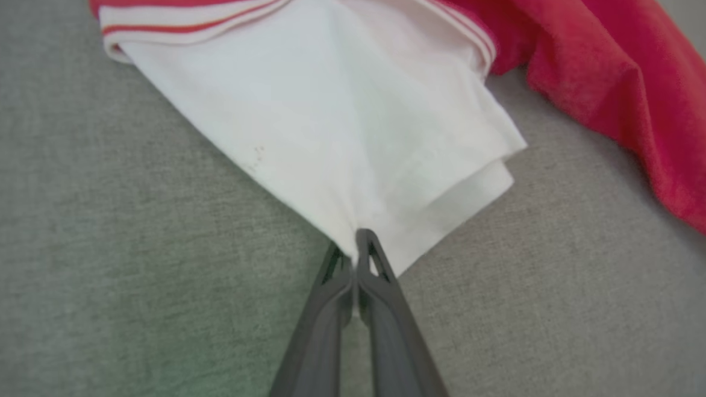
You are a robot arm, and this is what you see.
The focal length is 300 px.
farther of pixel 458,17 and pixel 255,296 - pixel 458,17
pixel 679,79 z distance from camera - 12.5 cm
pixel 170,198 depth value - 9.9 cm
farther of pixel 645,393 and pixel 218,272 - pixel 645,393
